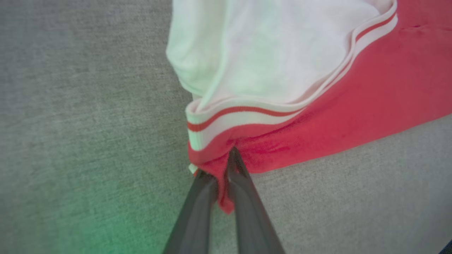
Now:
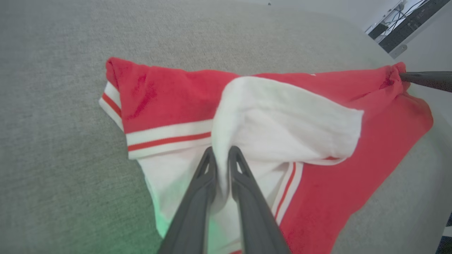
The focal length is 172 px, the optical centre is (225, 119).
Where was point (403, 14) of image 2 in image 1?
out of view
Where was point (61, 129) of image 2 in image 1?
[133, 97]
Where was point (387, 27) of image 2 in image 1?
out of view
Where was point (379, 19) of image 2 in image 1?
out of view
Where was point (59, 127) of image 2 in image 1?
[129, 94]
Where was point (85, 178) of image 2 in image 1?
[167, 166]
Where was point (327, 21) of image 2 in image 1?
out of view
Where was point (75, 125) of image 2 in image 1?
[150, 93]
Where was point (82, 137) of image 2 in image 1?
[160, 113]
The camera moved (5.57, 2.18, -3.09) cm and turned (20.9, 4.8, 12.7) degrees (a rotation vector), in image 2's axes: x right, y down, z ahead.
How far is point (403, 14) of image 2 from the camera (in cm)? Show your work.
Match in image 1: out of view, so can't triangulate
Depth by eye ≈ 108.0 cm
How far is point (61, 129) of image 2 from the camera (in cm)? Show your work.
Match in image 1: (133, 97)
Lens distortion: too large to triangulate
Depth by eye ≈ 10.4 cm
